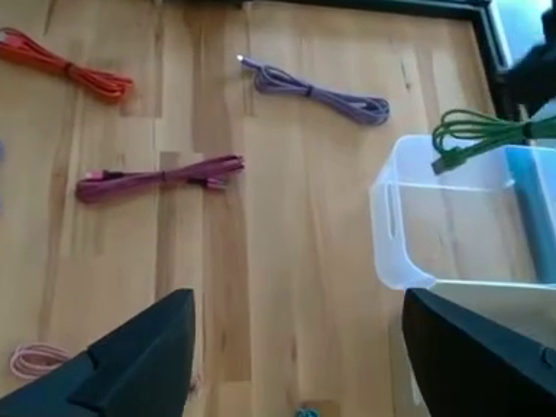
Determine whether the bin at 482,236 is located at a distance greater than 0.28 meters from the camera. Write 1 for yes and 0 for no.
1
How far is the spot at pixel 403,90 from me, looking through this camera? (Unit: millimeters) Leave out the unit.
586
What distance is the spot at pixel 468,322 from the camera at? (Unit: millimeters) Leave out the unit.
86
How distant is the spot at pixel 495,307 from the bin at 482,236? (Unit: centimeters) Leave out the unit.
9.1
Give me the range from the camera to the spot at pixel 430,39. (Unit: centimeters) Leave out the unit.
62.7
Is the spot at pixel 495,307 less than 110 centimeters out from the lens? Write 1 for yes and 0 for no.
1
